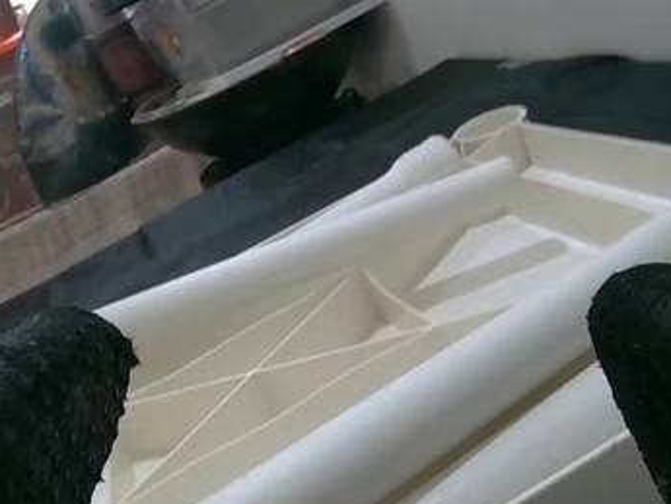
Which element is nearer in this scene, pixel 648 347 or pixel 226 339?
pixel 648 347

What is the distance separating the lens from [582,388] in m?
0.274

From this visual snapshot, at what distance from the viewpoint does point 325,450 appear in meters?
0.264

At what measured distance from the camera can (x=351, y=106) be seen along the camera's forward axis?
3.603 ft

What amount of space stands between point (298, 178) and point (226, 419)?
0.448 m

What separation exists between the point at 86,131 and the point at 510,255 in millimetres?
1086

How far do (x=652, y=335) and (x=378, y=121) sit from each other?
0.789m

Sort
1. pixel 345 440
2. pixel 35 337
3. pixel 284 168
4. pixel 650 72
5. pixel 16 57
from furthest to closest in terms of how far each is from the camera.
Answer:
pixel 16 57, pixel 284 168, pixel 650 72, pixel 345 440, pixel 35 337

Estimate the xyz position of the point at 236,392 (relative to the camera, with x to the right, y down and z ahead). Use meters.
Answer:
(-0.050, 0.071, 0.395)

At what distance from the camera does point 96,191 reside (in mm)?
1381

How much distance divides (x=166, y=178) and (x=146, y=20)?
1.084ft

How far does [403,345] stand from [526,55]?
570mm

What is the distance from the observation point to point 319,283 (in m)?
0.490

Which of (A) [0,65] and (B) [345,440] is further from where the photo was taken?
(A) [0,65]

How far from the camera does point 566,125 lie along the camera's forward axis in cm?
62.3

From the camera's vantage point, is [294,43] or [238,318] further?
[294,43]

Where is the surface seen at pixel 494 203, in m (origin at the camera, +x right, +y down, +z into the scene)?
(0.101, -0.030, 0.512)

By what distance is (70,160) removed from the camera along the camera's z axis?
1377 millimetres

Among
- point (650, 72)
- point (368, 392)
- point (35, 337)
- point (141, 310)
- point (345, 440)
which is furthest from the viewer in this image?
point (650, 72)

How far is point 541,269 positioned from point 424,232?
0.088m

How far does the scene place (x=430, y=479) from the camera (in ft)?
0.898

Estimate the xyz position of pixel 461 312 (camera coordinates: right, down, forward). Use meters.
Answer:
(0.068, 0.034, 0.436)

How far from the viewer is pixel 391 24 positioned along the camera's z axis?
3.551 ft
